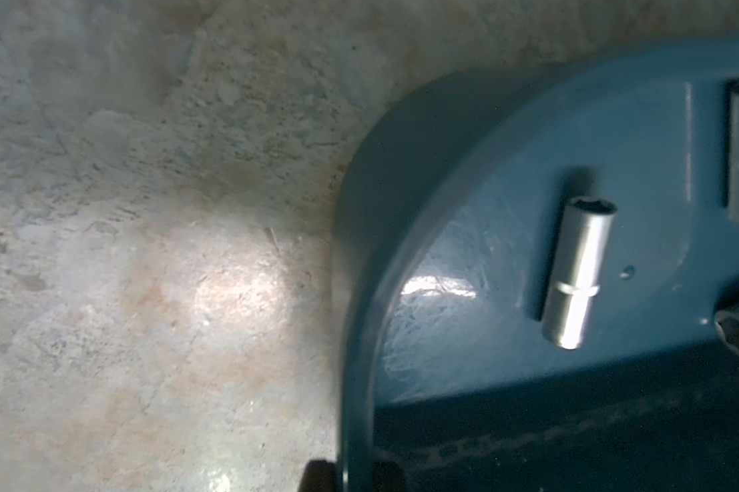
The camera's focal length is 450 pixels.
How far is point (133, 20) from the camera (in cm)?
10.2
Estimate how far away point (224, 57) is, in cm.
11.0
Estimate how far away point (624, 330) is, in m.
0.173
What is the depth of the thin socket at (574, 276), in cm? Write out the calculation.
Actual span ≈ 5.1 cm
Edges: (559, 346), (592, 198)
Span in the image = sqrt((592 - 559)^2 + (346 - 198)^2) = 152 px
Distance from the camera = focal length * actual span / span in the image = 450 * 5.1 / 152 = 15.1 cm
